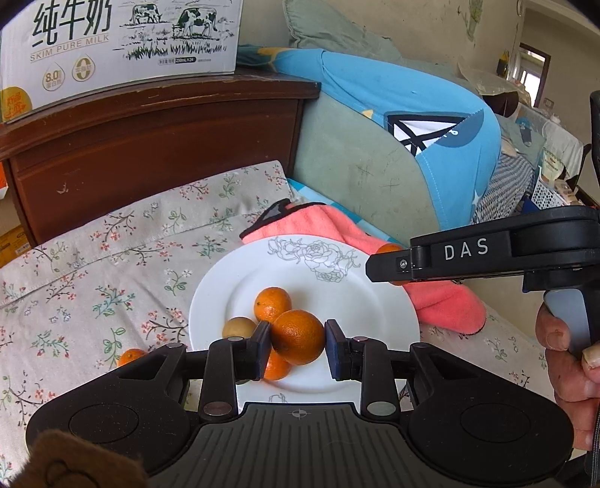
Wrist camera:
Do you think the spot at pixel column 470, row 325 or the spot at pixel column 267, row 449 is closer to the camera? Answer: the spot at pixel column 267, row 449
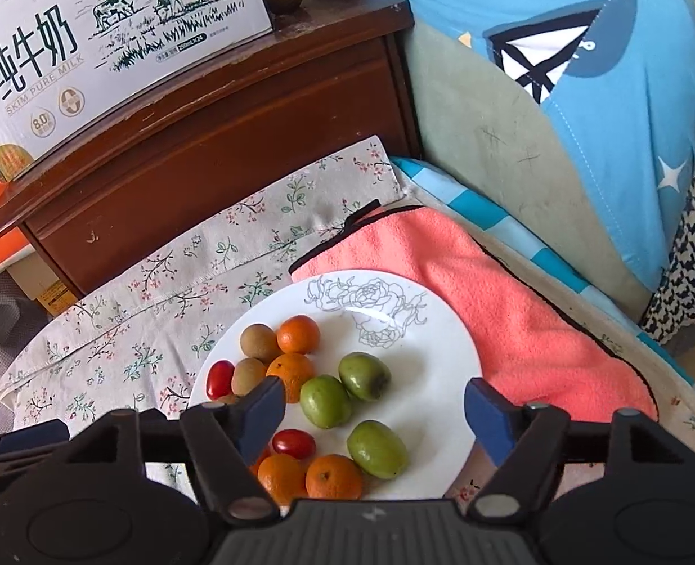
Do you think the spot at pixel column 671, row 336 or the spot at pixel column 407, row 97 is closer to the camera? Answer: the spot at pixel column 671, row 336
